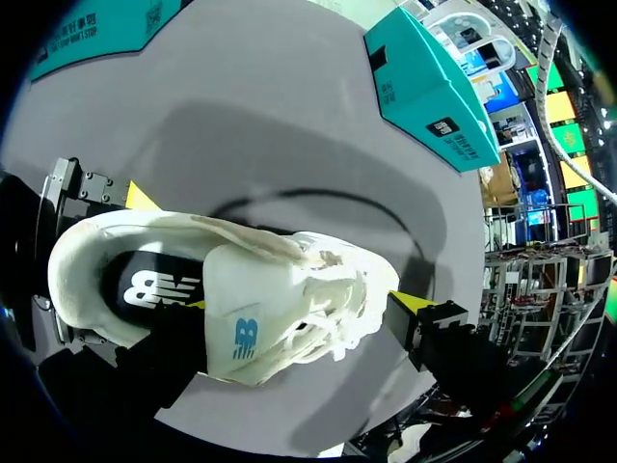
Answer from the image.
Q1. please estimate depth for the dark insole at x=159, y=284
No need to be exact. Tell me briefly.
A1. In this image, the depth of the dark insole at x=159, y=284 is roughly 11 centimetres.

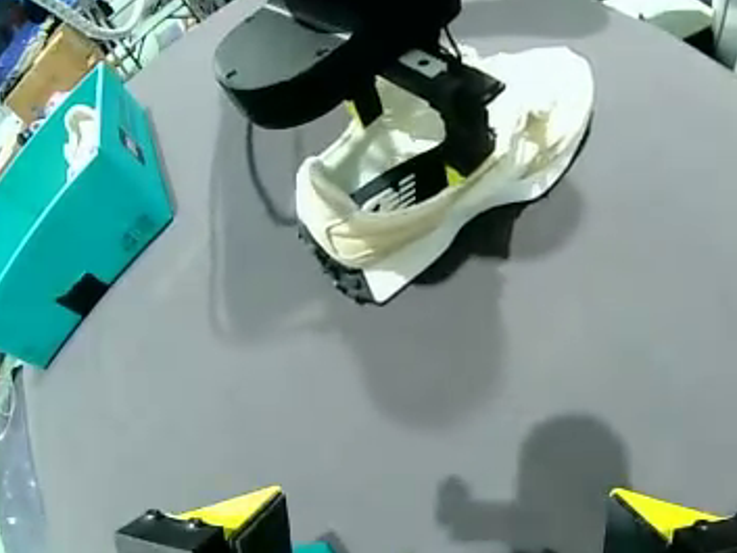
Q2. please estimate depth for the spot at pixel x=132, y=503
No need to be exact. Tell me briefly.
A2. In this image, the depth of the spot at pixel x=132, y=503 is roughly 35 centimetres.

